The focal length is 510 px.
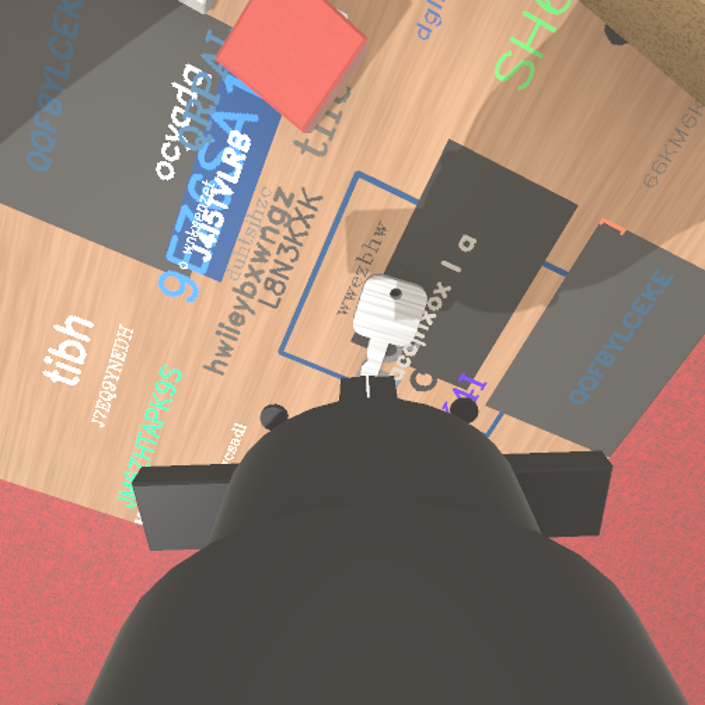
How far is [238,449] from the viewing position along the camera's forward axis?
197 mm

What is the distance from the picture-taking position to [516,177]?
157mm

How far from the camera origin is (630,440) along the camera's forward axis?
101.4 centimetres

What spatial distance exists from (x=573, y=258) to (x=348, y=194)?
0.251ft

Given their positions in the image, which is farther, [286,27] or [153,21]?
[153,21]

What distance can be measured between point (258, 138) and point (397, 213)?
4.7 cm

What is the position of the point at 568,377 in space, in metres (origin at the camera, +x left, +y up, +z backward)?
(-0.078, -0.009, -0.184)

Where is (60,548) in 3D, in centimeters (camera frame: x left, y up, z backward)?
(63.5, -42.8, -113.0)

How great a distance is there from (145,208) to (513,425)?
148 millimetres

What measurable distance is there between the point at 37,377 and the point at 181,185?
0.09 meters

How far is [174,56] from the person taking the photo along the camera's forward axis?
0.14m

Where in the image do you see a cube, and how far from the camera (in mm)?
(293, 46), 121 mm

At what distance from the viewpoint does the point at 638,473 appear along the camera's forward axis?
1.04 metres

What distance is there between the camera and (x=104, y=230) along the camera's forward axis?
16.4 centimetres

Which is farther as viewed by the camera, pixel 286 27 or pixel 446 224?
pixel 446 224

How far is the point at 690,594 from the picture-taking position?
46.40 inches

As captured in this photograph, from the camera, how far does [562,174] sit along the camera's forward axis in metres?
0.16
